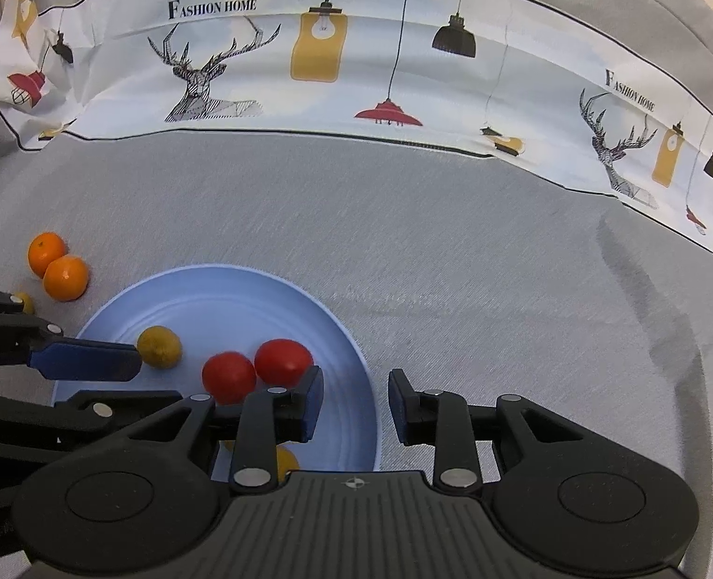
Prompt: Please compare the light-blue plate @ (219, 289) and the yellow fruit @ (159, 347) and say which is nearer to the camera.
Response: It's the yellow fruit.

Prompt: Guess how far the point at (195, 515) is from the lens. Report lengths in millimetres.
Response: 41 mm or so.

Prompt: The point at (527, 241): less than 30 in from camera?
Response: yes

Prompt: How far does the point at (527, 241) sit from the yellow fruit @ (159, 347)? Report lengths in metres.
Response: Straight line: 0.313 m.

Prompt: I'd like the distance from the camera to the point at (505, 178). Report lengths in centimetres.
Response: Roughly 34.7 cm from the viewpoint.

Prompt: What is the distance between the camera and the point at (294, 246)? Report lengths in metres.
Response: Roughly 0.266 m.

